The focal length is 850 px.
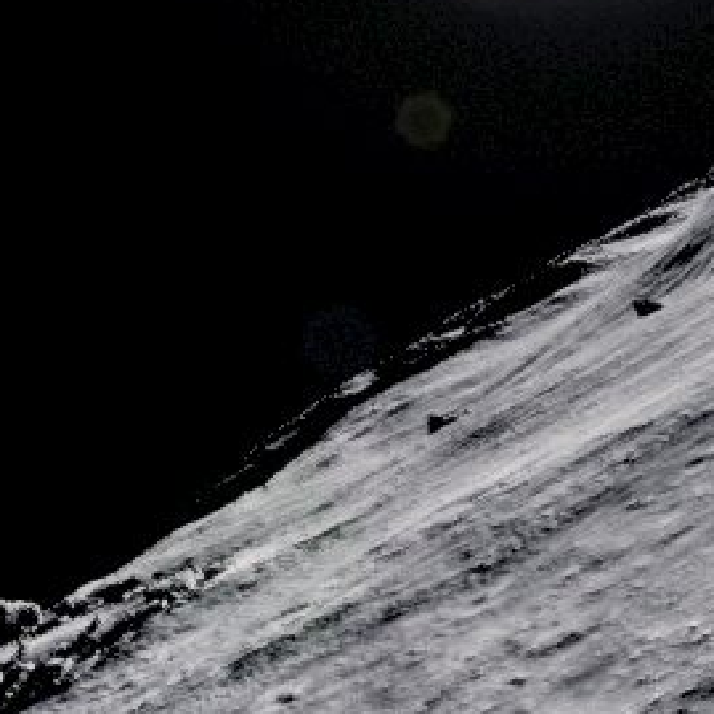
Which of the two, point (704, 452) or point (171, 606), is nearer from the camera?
point (704, 452)

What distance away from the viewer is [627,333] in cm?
4253

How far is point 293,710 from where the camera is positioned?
15372 mm

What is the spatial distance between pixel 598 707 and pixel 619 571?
3.27 metres

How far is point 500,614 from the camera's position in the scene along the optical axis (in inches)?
512

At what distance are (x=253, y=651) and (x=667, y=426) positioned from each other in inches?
498

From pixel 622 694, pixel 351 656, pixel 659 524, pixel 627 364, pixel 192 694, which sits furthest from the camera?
pixel 627 364

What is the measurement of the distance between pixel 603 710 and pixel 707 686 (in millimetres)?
1174

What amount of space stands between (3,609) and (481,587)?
4727 cm

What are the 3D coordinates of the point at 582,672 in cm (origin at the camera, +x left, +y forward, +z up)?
(-230, 915, -308)

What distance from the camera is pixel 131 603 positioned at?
50029 mm

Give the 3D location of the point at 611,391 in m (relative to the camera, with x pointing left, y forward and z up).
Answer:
(-8.53, 28.57, -0.94)

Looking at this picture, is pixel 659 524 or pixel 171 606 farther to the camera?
pixel 171 606

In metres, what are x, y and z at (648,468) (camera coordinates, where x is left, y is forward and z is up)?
(-5.15, 15.26, -1.83)

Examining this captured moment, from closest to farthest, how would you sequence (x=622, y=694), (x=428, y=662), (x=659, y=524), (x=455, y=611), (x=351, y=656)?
1. (x=622, y=694)
2. (x=659, y=524)
3. (x=428, y=662)
4. (x=455, y=611)
5. (x=351, y=656)

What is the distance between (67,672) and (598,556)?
34.4 meters

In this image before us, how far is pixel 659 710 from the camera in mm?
7410

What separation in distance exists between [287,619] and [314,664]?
26.9 ft

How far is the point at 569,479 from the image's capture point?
19.2 m

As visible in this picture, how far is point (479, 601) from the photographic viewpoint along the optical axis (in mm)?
14499

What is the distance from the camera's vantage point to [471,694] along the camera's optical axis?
1071 centimetres

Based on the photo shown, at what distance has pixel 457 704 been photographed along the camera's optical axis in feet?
35.0

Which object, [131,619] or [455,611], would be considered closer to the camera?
[455,611]
